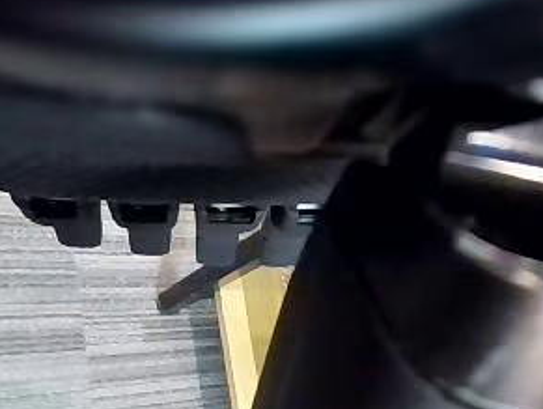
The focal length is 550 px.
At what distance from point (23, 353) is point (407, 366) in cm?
58.2

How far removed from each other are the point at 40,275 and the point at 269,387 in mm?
583

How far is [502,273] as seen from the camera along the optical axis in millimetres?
42

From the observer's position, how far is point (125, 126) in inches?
2.00

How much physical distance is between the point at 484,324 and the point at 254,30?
0.027 metres

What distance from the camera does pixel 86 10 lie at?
4.3 centimetres

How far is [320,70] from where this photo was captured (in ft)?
0.156

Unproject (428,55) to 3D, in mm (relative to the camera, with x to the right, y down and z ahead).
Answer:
(11, -11, 47)

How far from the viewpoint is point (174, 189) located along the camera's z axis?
0.226 feet

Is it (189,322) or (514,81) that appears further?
(189,322)

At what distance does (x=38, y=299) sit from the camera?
0.567 meters

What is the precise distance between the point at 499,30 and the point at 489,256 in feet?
0.053

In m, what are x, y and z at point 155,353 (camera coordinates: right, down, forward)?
(-0.136, 0.174, 0.628)

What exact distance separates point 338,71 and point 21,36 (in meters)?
0.025

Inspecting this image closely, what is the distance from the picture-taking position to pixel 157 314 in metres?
0.648

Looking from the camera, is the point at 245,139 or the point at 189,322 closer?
the point at 245,139

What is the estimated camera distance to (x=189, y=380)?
64.3cm

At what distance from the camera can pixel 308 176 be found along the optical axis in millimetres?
59

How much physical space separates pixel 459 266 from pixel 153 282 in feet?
2.101

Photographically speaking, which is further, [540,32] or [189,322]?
[189,322]

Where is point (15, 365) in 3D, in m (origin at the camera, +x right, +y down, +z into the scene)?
(-0.264, 0.162, 0.529)
